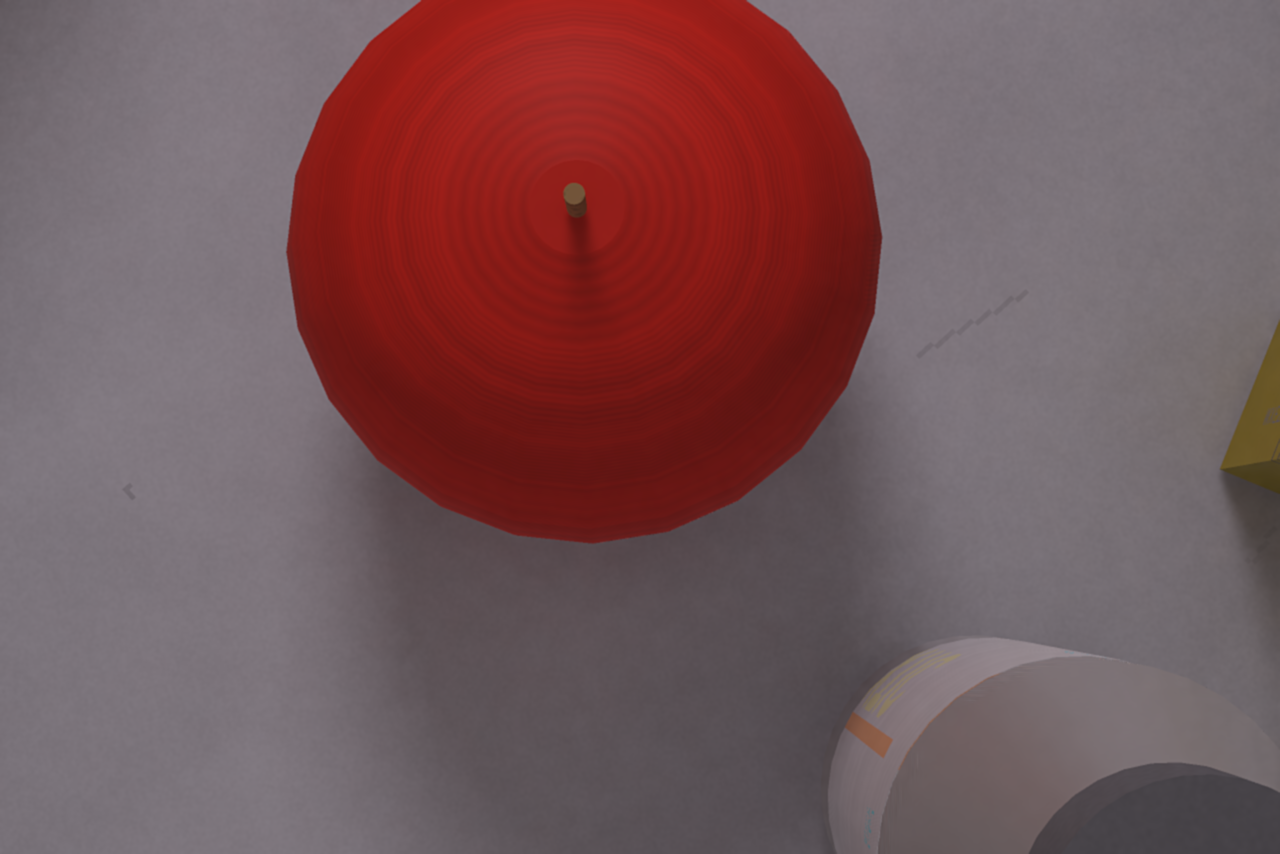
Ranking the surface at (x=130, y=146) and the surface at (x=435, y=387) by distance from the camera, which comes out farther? The surface at (x=130, y=146) sits farther back.
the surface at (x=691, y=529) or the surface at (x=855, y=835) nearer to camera The surface at (x=855, y=835), it seems.
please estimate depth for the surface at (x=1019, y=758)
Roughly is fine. Looks like 0.23 m.
